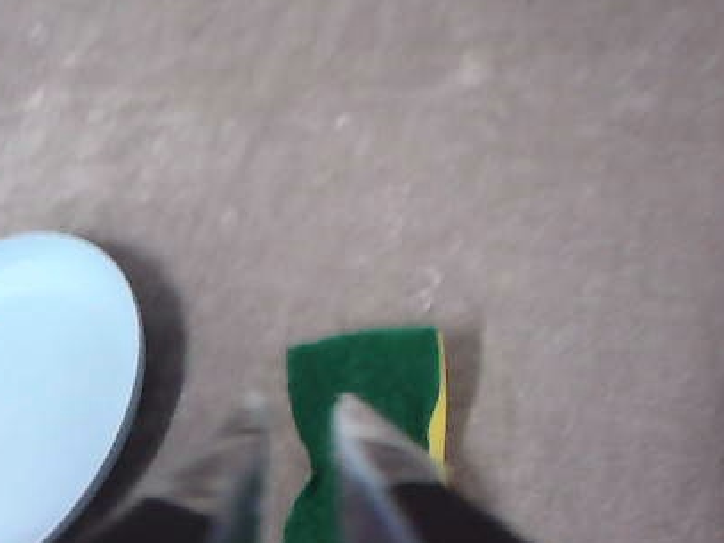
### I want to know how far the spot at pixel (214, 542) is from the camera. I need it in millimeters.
I'd say 86 mm.

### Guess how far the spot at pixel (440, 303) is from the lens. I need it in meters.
It's roughly 0.373 m from the lens.

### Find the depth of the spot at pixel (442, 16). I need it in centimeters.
The camera is 46.8 cm from the spot at pixel (442, 16).

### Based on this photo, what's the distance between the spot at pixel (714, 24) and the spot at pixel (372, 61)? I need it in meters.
About 0.176 m.

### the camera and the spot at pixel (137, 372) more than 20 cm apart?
yep

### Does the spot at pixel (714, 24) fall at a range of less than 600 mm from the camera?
yep

